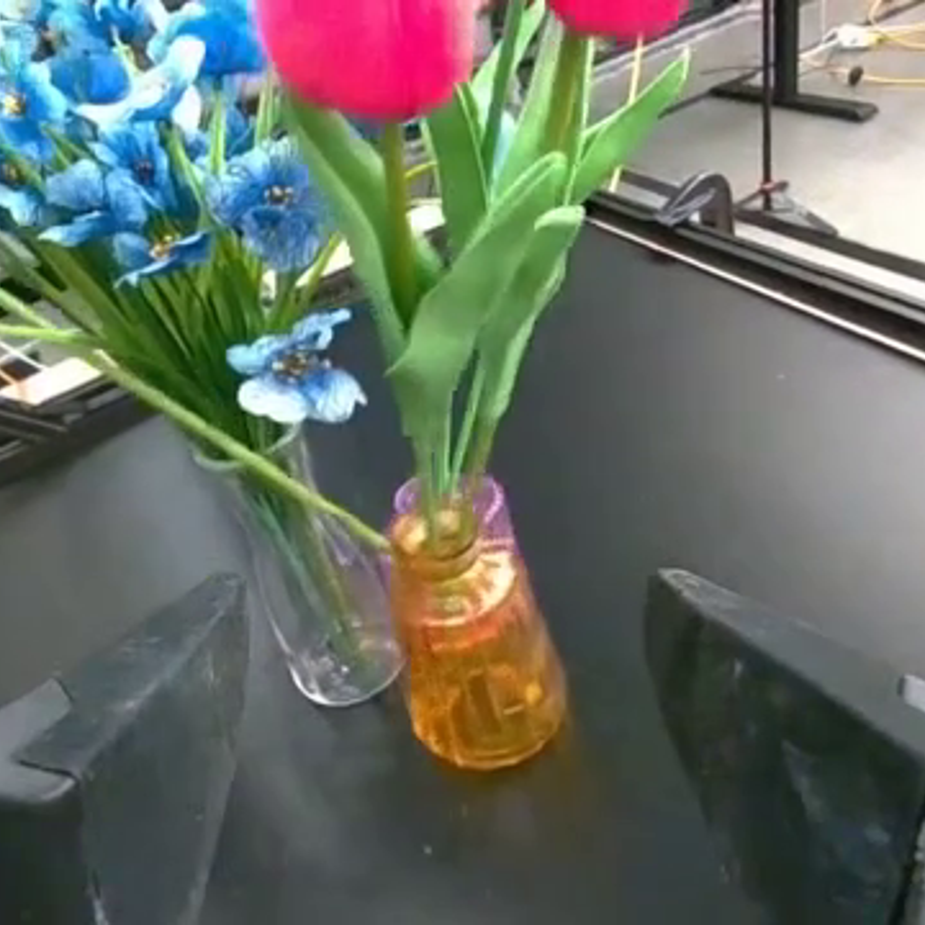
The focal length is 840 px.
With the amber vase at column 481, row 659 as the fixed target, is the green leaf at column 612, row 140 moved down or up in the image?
down
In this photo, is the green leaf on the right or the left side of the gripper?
right
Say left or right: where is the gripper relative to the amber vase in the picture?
left
